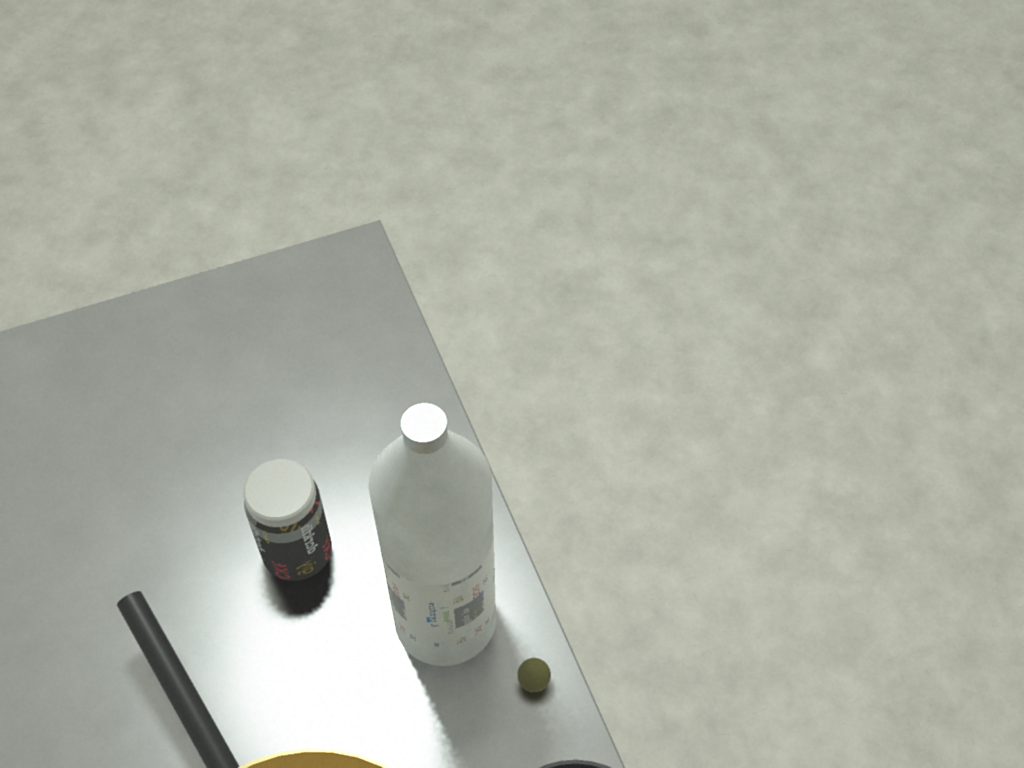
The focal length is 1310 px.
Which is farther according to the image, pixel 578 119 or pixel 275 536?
pixel 578 119

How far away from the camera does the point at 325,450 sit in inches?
48.08

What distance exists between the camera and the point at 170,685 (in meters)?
1.031

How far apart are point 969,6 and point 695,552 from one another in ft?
4.446

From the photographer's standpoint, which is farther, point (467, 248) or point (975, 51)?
point (975, 51)

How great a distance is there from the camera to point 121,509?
3.894ft

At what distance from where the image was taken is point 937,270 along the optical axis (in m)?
2.214

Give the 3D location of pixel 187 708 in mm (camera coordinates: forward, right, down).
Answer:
(1024, -253, 253)

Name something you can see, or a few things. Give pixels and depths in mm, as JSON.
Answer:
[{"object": "jar", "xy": [287, 519], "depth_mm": 1056}]

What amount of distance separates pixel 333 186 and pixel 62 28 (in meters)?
0.699

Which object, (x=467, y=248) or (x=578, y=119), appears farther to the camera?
(x=578, y=119)

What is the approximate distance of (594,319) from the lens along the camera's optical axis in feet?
7.081

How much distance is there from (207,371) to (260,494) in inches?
9.74

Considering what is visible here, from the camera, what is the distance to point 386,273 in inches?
52.75

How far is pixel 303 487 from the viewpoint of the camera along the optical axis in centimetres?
106.9

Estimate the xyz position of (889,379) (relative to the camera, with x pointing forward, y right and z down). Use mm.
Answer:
(2089, 601, -7)

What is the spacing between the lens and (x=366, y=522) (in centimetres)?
117.9

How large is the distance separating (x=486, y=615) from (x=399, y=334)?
343 mm
